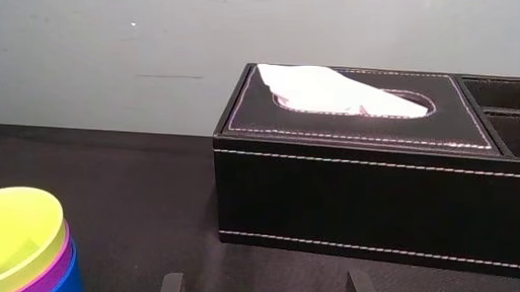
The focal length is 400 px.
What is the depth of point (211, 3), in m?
0.602
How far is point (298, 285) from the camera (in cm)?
27.4
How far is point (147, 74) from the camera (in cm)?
69.1
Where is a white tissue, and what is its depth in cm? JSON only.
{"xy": [338, 90], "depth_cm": 27.9}
